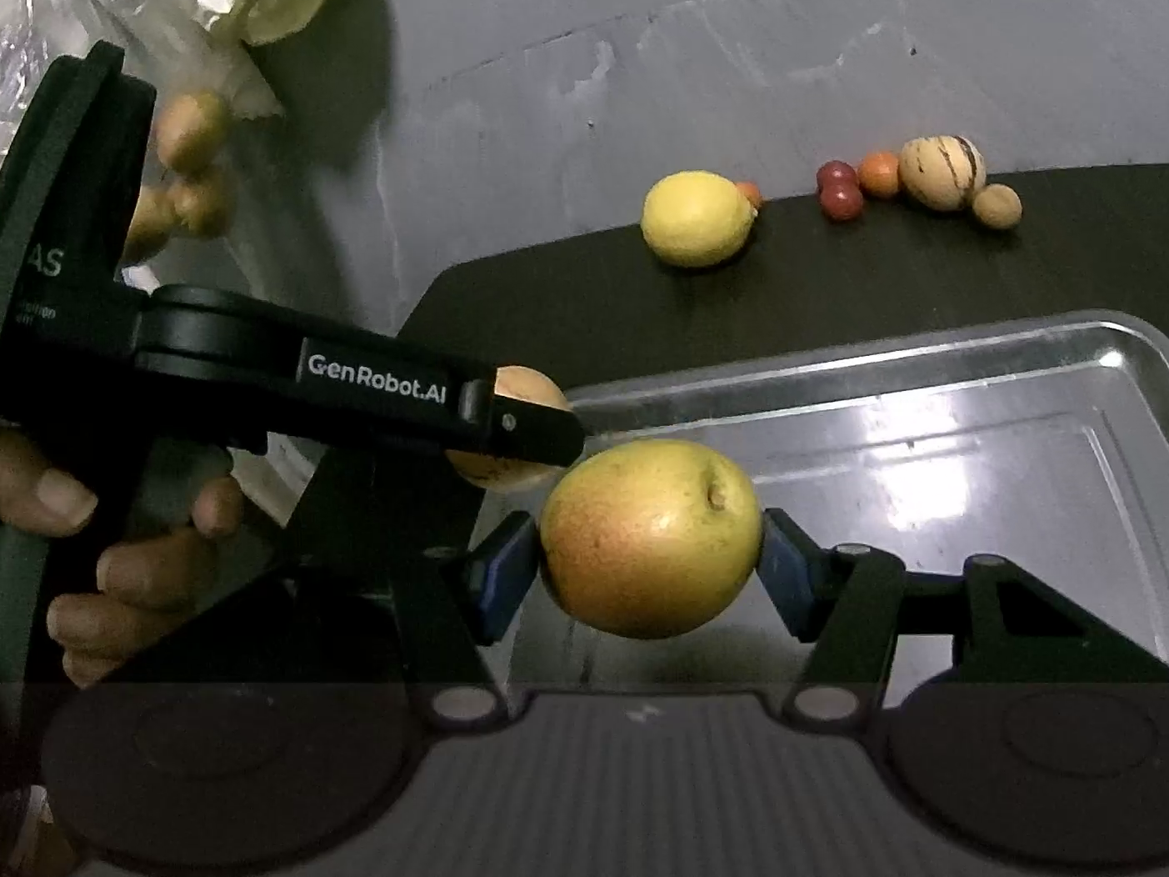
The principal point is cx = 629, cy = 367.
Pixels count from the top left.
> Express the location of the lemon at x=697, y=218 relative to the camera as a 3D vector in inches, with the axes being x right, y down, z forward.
[1.1, -3.3, 12.5]
